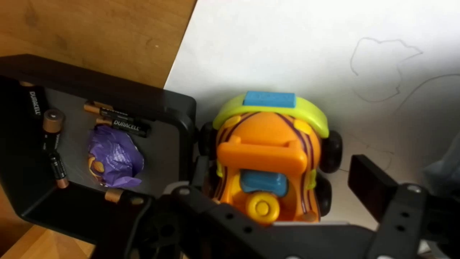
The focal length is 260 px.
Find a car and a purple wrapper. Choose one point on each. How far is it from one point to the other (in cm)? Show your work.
Car: at (267, 140), depth ≈ 14.5 cm
Purple wrapper: at (115, 154), depth ≈ 22.0 cm
Difference in the image plane ≈ 11.8 cm
Depth difference = 22.0 − 14.5 = 7.5 cm
Distance = √(difference in the image plane² + depth difference²) = √(11.8² + 7.5²) = 14.0 cm
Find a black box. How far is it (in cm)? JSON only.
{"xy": [161, 154], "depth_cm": 23.7}
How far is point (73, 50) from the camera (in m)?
0.203
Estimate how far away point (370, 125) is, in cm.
17.3
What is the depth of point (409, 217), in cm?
9.1
